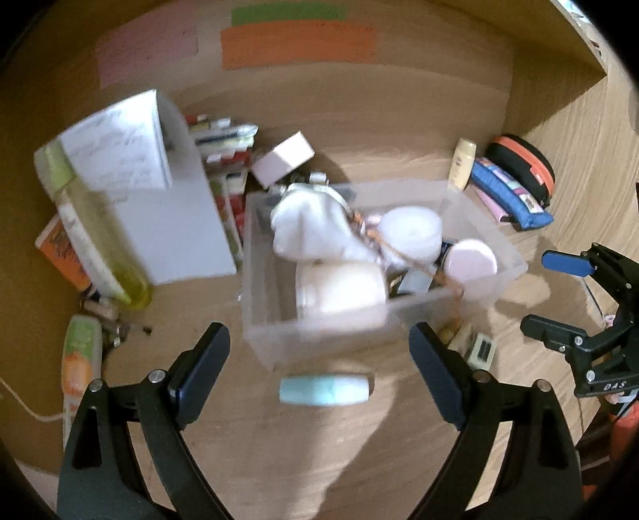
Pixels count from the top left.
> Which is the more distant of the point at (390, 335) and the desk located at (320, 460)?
the point at (390, 335)
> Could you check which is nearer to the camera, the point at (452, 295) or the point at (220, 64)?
the point at (452, 295)
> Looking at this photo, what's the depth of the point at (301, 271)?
18.2 centimeters
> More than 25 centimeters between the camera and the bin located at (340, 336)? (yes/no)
no
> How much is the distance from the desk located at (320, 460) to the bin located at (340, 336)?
10.4 centimeters
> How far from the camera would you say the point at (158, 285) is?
26.7 centimeters
